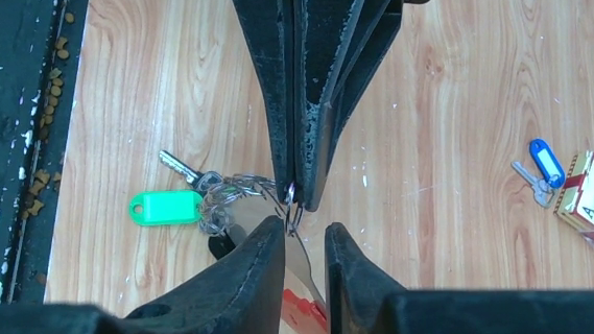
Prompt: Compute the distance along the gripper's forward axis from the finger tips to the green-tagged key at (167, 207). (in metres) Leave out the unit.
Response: 0.09

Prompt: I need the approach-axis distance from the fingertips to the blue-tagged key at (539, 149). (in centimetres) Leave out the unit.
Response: 20

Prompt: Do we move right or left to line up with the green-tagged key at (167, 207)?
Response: left

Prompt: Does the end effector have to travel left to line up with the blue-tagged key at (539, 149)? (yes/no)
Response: no

